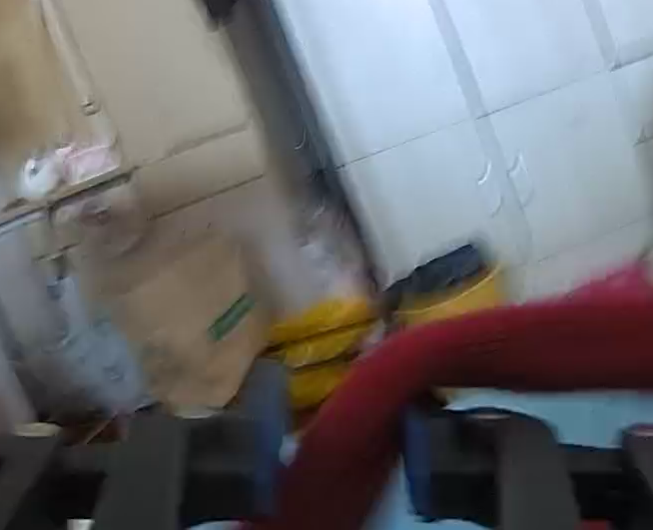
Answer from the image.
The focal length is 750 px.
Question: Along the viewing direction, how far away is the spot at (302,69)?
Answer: The camera is 168 cm from the spot at (302,69).

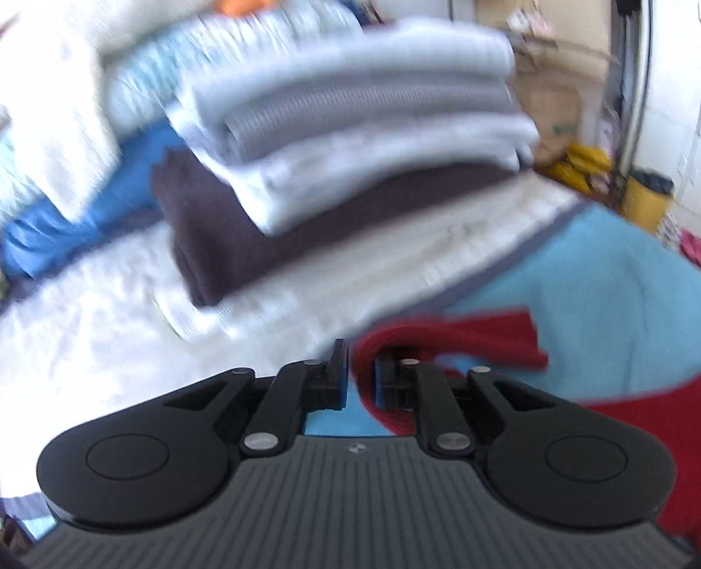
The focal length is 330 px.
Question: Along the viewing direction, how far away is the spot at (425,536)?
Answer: The camera is 4 cm from the spot at (425,536).

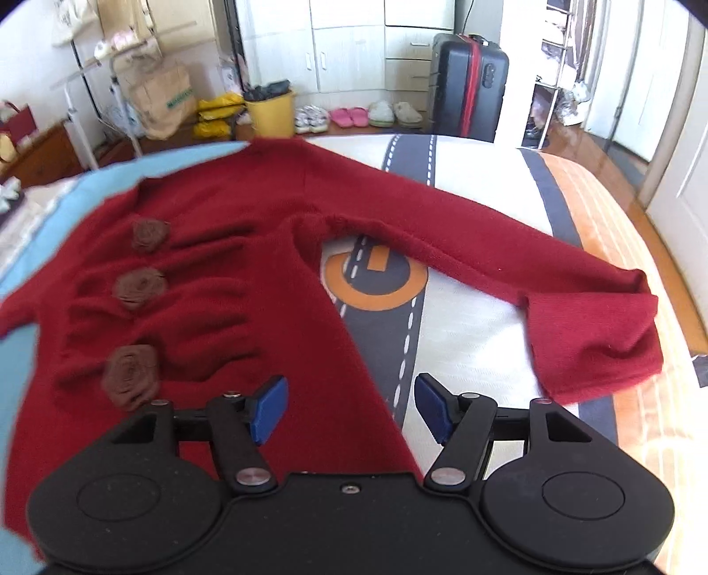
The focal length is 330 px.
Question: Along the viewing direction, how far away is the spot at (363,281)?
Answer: The camera is 25 cm from the spot at (363,281).

